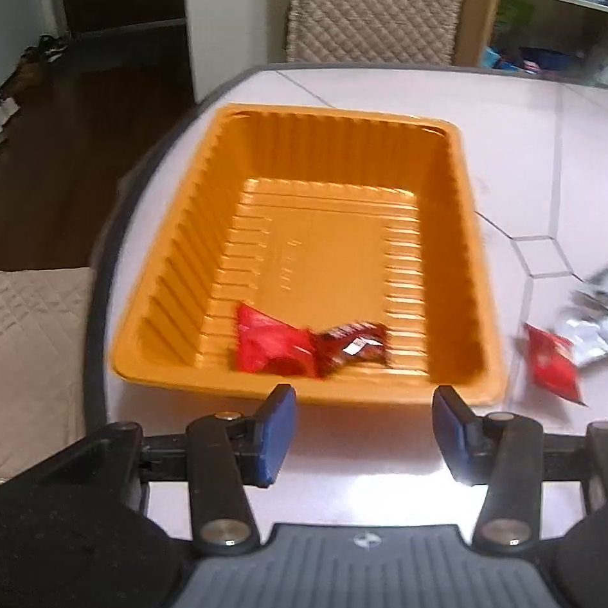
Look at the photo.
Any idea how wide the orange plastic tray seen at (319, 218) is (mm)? 214
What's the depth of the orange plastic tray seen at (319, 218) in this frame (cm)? 40.9
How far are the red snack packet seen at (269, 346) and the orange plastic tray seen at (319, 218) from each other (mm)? 162
